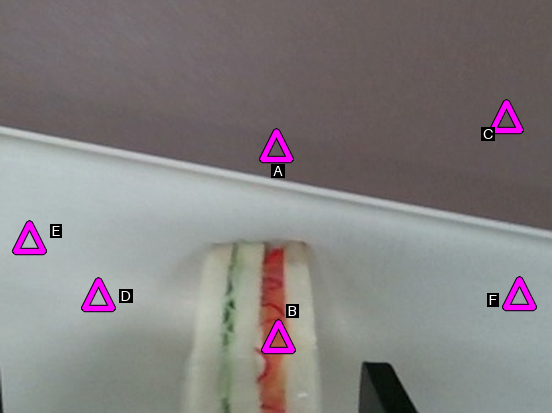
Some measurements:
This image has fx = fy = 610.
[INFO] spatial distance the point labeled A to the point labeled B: 92 mm
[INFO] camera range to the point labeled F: 307 mm
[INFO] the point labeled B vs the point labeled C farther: the point labeled C
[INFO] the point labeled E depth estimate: 288 mm
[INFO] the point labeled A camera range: 291 mm
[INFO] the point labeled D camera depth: 294 mm
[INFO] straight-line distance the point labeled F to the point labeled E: 239 mm
